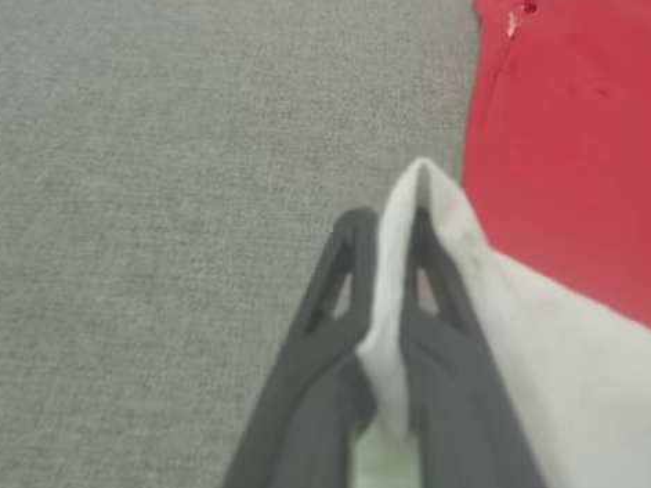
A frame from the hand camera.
**Question:** How far does the point at (17,412) lie from the point of view of this shot? Give it in metres.
**Answer:** 0.16m

**Question:** How far does the point at (131,308) lie from the point of view of this shot? Give it in metres.
**Answer:** 0.17m

**Question:** How far does the point at (357,86) lie from the point of view of this shot? Give it in metres.
**Answer:** 0.25m

